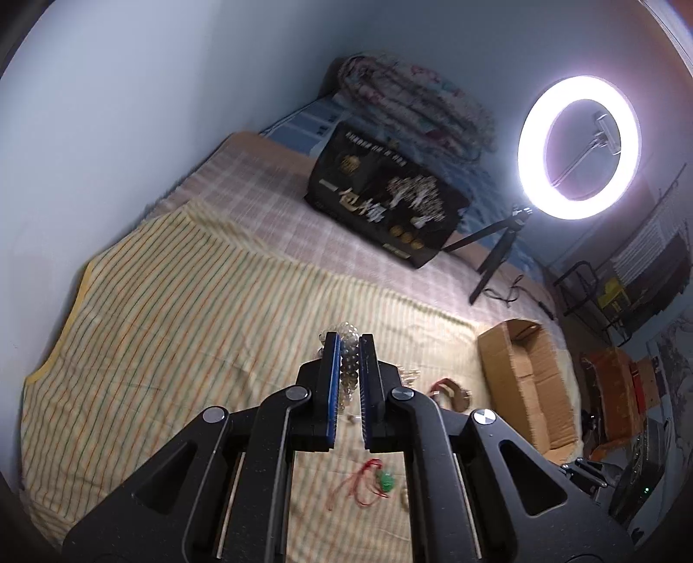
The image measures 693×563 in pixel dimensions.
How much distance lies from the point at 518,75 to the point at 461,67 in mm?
360

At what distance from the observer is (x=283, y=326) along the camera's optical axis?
0.910ft

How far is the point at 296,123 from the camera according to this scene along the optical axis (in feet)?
2.220

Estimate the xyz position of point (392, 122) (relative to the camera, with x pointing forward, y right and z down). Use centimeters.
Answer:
(96.1, 18.5, -61.5)

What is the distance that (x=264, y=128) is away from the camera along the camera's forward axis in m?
0.589

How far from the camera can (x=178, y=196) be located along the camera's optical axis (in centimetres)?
31.1

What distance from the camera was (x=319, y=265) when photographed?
0.354 meters

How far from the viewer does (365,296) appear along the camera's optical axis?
354mm

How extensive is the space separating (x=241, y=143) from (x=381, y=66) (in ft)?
2.358

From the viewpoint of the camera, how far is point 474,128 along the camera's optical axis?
900 millimetres

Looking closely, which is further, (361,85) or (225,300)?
(361,85)

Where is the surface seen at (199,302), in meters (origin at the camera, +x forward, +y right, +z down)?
(0.246, -0.154, 0.031)

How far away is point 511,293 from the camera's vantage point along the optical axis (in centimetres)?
55.5

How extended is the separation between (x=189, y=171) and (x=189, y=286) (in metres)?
0.225

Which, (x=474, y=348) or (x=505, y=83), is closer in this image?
(x=474, y=348)

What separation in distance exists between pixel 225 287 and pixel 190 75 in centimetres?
27.4
